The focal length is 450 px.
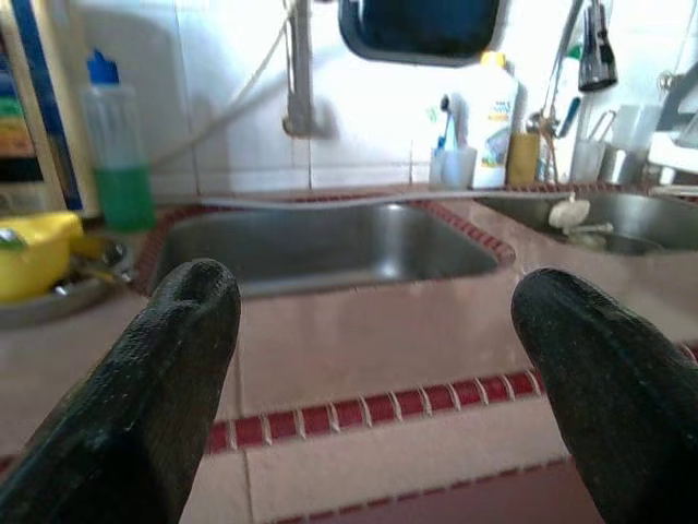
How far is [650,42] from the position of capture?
2.689 feet

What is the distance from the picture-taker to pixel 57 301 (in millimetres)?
327

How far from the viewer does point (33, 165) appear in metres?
0.484

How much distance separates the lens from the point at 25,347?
1.015ft

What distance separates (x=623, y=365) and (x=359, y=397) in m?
0.214

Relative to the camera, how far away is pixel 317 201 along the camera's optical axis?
2.279 feet

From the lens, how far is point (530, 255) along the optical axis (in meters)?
0.481

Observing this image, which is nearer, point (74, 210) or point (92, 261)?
point (92, 261)

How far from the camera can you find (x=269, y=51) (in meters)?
0.634

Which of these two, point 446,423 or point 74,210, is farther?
point 74,210

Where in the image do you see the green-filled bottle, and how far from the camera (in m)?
(112, 153), 0.497 m

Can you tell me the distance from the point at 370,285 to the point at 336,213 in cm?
13.6

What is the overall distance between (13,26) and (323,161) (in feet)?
1.427

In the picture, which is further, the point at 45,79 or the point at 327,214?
the point at 327,214

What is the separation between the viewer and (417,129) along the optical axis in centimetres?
77.9

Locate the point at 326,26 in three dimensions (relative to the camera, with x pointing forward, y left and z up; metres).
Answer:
(0.676, 0.037, 0.367)

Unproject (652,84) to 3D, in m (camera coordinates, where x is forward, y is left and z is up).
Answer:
(0.855, -0.602, 0.352)

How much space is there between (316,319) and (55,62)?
1.304ft
